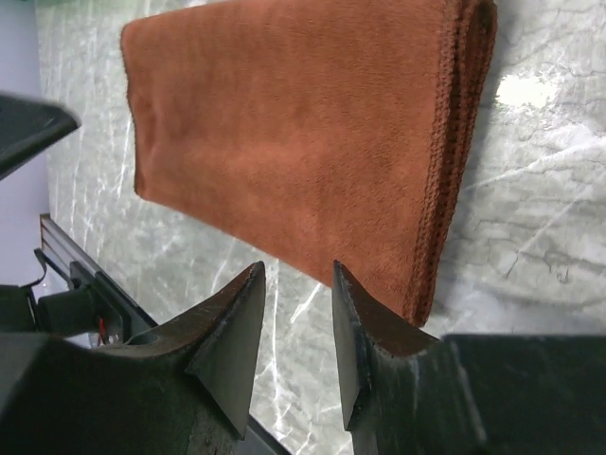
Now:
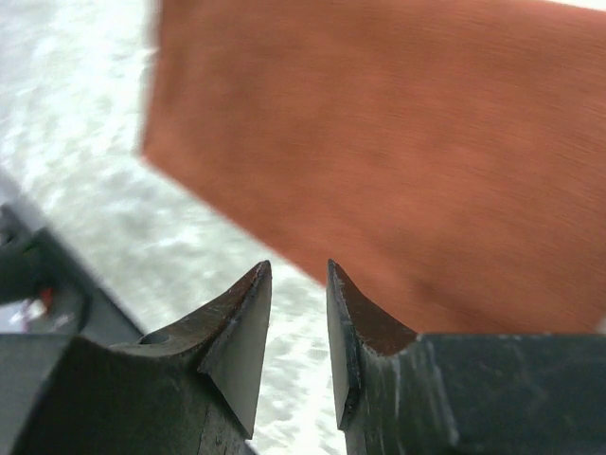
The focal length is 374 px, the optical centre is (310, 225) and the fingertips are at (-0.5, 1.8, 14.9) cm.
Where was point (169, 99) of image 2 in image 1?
[145, 139]
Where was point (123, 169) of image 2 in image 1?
[132, 203]
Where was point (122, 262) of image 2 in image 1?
[143, 278]
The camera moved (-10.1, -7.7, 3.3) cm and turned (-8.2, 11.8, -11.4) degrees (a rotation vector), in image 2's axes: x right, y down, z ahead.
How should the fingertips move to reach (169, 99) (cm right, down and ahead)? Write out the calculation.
In image 1: (145, 139)
Lens distortion: small
Without the rotation = (145, 139) rotated by (8.2, -11.8, 11.4) degrees = (61, 20)
Parallax in x = 61 - 169 = -108 px
Pixels from centre = 61 - 310 = -249 px
Depth = (focal length × move right - pixels from centre × move ahead) / parallax = (374 × (-10.1) - (-249) × 3.3) / (-108) = (-3777.4 - (-821.7)) / (-108) = -2955.7 / (-108) = 27.4 cm
Right of the camera ≈ -10.5 cm
Down from the camera ≈ -9.3 cm
From the fingertips = (right, down, depth) - fingertips = (-10.5, -9.3, 27.4) - (-0.5, 1.8, 14.9) = (-10.0, -11.1, 12.5) cm
If I closed now, would that point be between the fingertips? no
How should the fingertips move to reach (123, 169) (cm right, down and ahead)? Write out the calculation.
In image 1: (132, 203)
Lens distortion: small
Without the rotation = (132, 203) rotated by (8.2, -11.8, 11.4) degrees = (34, 93)
Parallax in x = 34 - 123 = -89 px
Pixels from centre = 34 - 310 = -276 px
Depth = (focal length × move right - pixels from centre × move ahead) / parallax = (374 × (-10.1) - (-276) × 3.3) / (-89) = (-3777.4 - (-910.8)) / (-89) = -2866.6 / (-89) = 32.2 cm
Right of the camera ≈ -16.3 cm
Down from the camera ≈ -4.9 cm
From the fingertips = (right, down, depth) - fingertips = (-16.3, -4.9, 32.2) - (-0.5, 1.8, 14.9) = (-15.8, -6.7, 17.3) cm
If I closed now, would that point be between the fingertips? no
